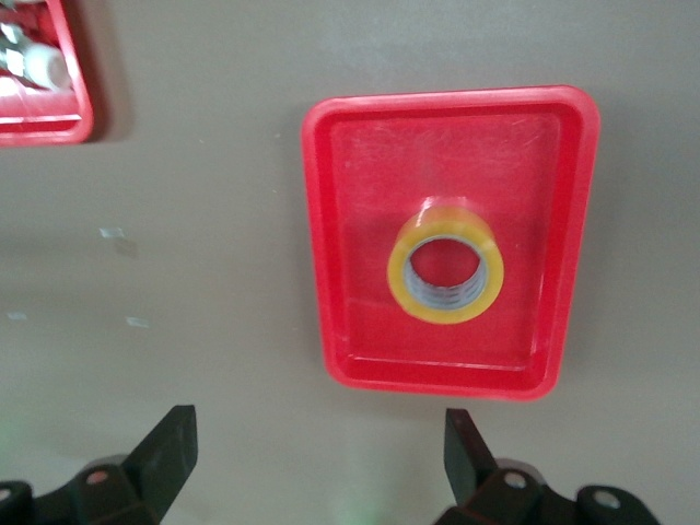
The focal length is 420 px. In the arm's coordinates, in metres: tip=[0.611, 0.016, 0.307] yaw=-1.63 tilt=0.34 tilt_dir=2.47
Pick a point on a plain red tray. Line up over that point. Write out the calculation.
Plain red tray: pixel (328, 273)
Where the gripper would land: (397, 209)
Offset right in the image ≈ -0.072 m
Offset up in the image ≈ -0.070 m
Image right, in the arm's axes = (cos(yaw), sin(yaw)) = (cos(-1.63), sin(-1.63)) = (-0.059, -0.998)
Image up, in the arm's axes = (-sin(yaw), cos(yaw)) = (0.998, -0.059)
Move = offset right × image right + offset up × image up = -0.072 × (-0.059, -0.998) + (-0.070) × (0.998, -0.059) = (-0.066, 0.076) m
Target = tip + move = (0.611, 0.016) + (-0.066, 0.076) = (0.545, 0.092) m
Distance to move = √((-0.066)² + 0.076²) = 0.101 m
Lined up before the move (within 0.02 m)? 0.101 ≥ 0.02, so no
